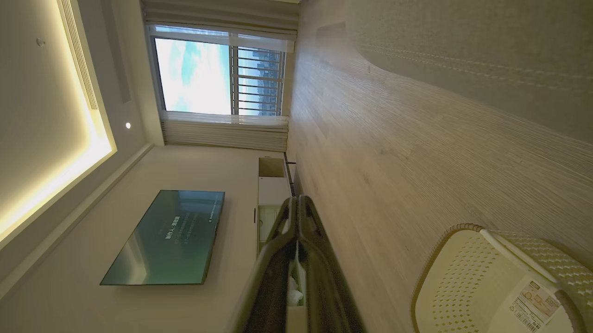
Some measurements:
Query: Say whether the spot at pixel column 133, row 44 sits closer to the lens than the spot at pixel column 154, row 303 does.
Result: nope
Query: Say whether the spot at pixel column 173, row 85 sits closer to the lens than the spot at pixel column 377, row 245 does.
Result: nope
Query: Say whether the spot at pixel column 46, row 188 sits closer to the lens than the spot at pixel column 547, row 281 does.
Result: nope
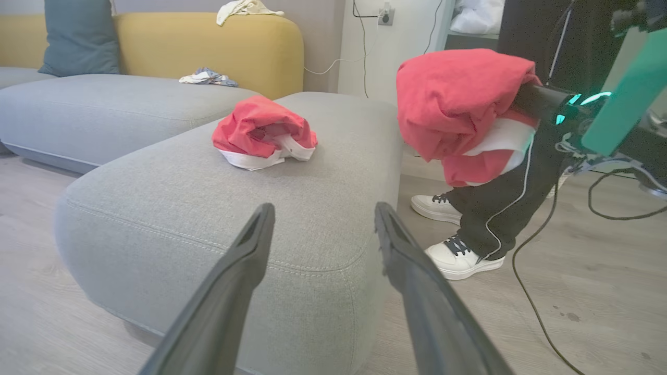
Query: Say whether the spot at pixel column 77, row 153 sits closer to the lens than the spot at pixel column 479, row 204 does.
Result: nope
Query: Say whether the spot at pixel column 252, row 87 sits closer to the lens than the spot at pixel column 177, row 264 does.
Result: nope
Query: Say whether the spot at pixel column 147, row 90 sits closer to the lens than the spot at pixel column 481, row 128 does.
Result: nope
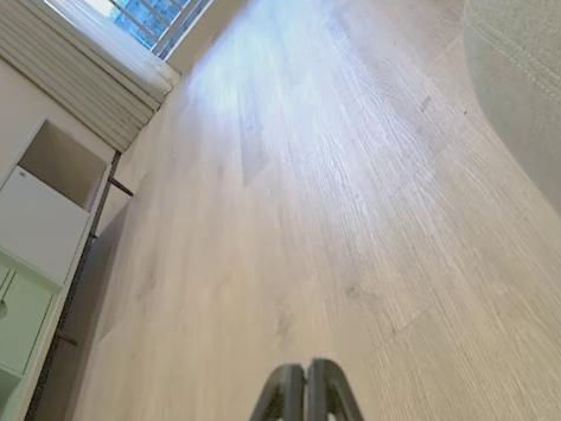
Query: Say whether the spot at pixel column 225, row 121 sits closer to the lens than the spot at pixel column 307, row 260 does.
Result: nope
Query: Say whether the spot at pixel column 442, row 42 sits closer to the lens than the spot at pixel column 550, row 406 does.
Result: nope
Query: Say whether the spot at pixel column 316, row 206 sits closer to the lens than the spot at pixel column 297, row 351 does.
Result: nope
